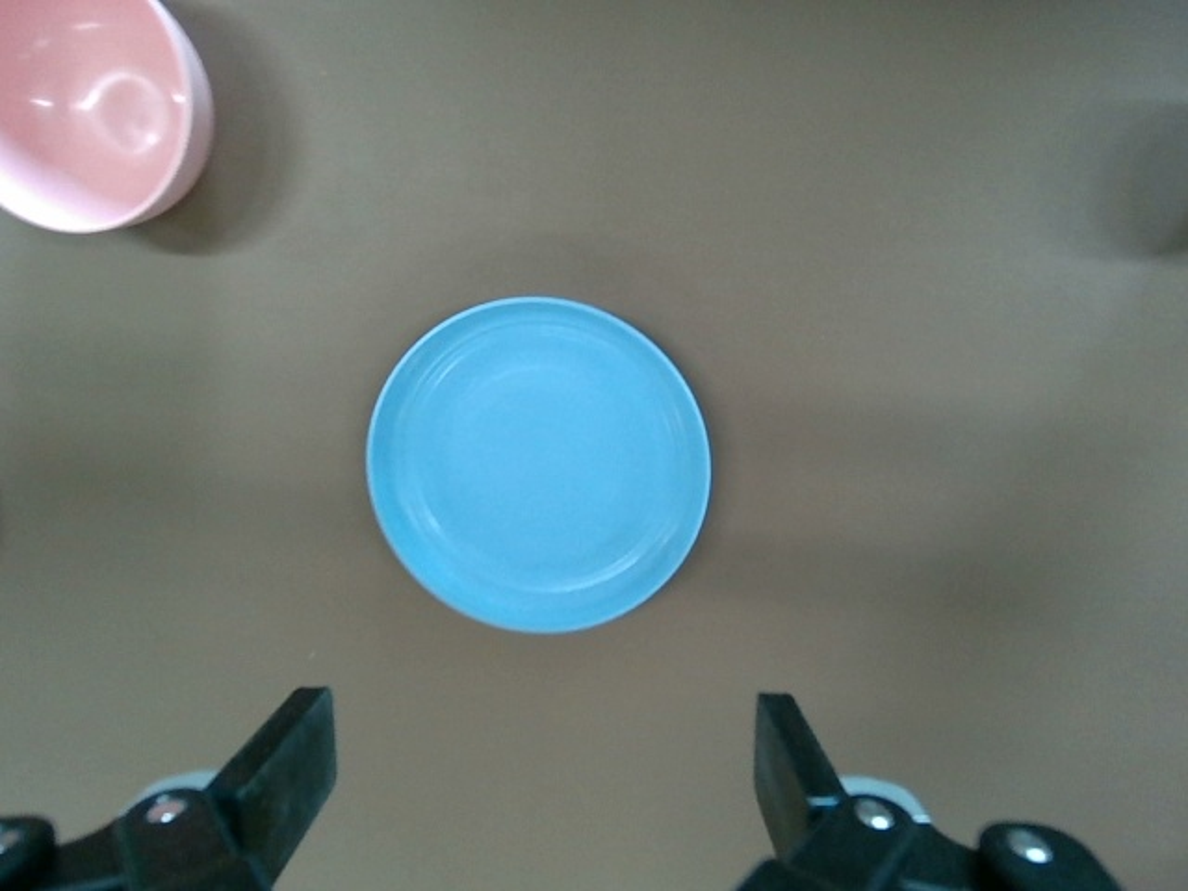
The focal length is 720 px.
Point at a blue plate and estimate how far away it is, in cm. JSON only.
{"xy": [539, 444], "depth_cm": 43.2}
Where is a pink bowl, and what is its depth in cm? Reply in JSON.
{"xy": [104, 88], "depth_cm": 39.5}
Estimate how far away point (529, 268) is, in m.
0.415
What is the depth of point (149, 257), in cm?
42.8
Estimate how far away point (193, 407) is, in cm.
44.6
